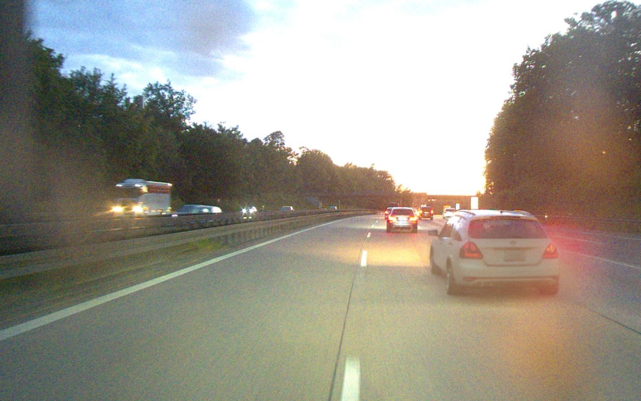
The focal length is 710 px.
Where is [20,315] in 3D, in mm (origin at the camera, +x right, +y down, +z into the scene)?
(-4043, 1480, 9809)

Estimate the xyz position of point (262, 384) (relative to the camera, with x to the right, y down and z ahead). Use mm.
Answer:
(-493, 1505, 6112)

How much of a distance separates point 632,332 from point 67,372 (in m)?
6.48

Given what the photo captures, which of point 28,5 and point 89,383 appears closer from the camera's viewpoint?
point 89,383

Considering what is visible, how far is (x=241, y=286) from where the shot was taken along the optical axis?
13.5 metres

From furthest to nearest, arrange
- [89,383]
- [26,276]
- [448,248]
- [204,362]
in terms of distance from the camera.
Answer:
1. [448,248]
2. [26,276]
3. [204,362]
4. [89,383]

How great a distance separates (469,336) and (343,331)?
59.5 inches

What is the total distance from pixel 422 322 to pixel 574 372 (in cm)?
293

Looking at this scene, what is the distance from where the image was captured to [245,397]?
565cm

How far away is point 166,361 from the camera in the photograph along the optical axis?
6.91 m

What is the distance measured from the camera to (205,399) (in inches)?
220

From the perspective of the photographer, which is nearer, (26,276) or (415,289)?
(26,276)

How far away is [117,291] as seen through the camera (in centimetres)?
1265

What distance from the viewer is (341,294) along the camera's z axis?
1220 centimetres

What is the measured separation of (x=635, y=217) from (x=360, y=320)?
44421 millimetres

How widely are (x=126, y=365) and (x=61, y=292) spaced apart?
19.1ft

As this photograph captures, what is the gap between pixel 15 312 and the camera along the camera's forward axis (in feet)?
33.0

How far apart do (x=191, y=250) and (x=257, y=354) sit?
15.1m

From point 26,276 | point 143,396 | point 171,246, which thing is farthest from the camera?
point 171,246

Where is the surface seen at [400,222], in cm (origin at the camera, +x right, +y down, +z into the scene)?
(459, 120, 4065)

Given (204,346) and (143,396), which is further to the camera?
(204,346)

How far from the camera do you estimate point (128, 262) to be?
53.5 feet

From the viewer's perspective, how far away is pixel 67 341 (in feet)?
26.2
